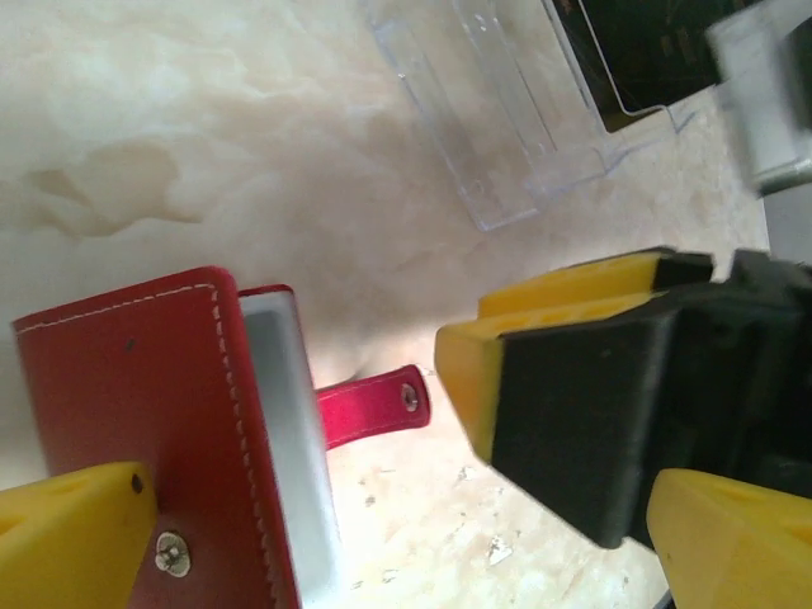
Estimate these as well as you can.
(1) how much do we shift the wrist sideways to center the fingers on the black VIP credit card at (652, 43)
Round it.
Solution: 10 centimeters to the right
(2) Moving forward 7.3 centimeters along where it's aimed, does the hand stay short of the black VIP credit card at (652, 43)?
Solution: yep
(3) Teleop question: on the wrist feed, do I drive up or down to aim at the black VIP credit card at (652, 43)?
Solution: up
